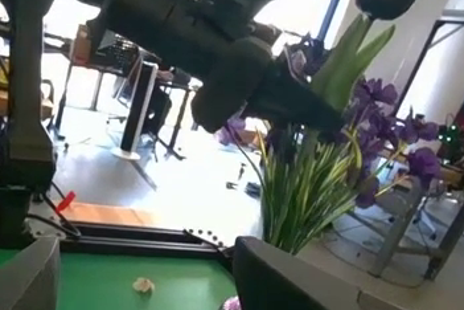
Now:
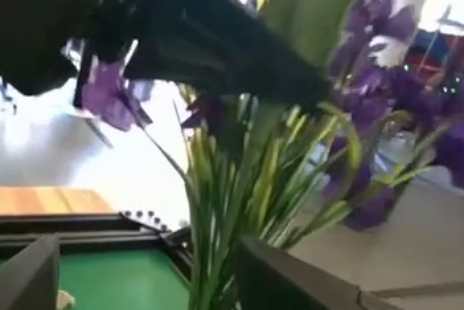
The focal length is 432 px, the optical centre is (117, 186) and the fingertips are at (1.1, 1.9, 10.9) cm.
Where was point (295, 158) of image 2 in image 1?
[323, 174]
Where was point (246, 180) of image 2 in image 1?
[294, 186]
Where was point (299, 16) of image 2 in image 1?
[330, 85]
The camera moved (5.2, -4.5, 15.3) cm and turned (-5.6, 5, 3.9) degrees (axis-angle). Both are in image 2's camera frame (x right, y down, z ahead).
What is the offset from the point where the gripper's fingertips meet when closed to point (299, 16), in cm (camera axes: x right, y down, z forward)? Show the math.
Same point in image 1: (330, 85)
Lens distortion: small
With the camera's turn undone = (330, 85) rotated by (5.6, -5, -3.9) degrees = (282, 31)
Disparity in x = 282 - 299 = -17 px
Pixels from centre = 282 - 117 = 165 px
Depth = (focal length * move right - pixels from centre * move ahead) / disparity = (432 * 5.2 - 165 * 15.3) / (-17) = (2246.4 - 2524.5) / (-17) = -278.1 / (-17) = 16.4 cm
Right of the camera = (x - centre x) * depth / focal length = (299 - 117) * 16.4 / 432 = 6.9 cm
Down from the camera = (y - centre y) * depth / focal length = (16 - 186) * 16.4 / 432 = -6.5 cm
From the fingertips = (right, down, depth) - fingertips = (6.9, -6.5, 16.4) - (1.1, 1.9, 10.9) = (5.8, -8.4, 5.5) cm
Would the fingertips close on that exact spot? no
